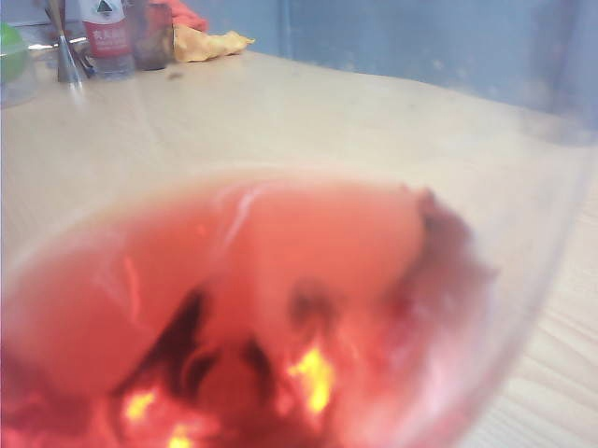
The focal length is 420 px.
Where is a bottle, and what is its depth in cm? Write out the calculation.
Position in the image: (103, 16)
Edges: (89, 41), (127, 34)
Size in the image = sqrt((127 - 89)**2 + (41 - 34)**2) = 39 px
Physical size ~ 6.2 cm
Distance = focal length * physical size / size in the image = 420 * 6.2 / 39 = 66.8 cm
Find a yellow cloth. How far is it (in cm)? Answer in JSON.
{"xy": [193, 46], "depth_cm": 84.2}
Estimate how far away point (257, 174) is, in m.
0.410
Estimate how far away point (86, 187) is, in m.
0.383
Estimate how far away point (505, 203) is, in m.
0.362
